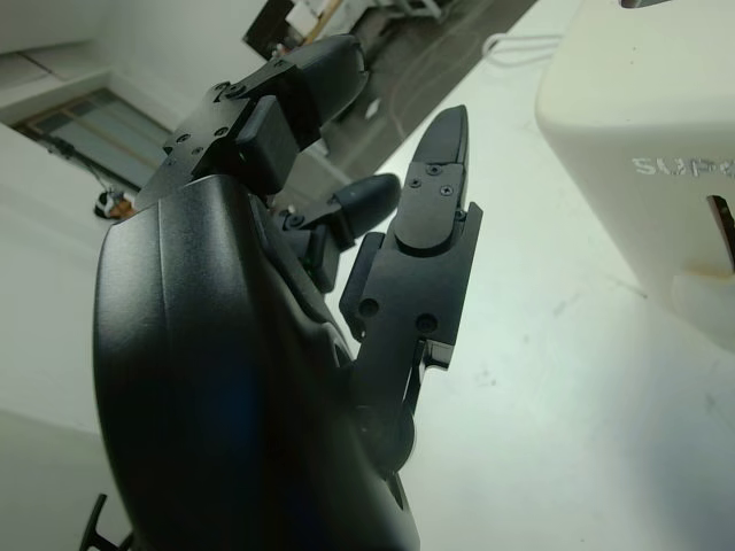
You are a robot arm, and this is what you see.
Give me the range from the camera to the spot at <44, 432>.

132.5 cm

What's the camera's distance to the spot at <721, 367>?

16.0 cm

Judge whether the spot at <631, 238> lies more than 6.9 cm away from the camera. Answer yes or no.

yes

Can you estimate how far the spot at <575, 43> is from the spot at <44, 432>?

194.0 cm

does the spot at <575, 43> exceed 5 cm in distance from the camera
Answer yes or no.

yes

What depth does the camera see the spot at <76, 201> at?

204.0 cm

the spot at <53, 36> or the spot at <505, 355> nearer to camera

the spot at <505, 355>

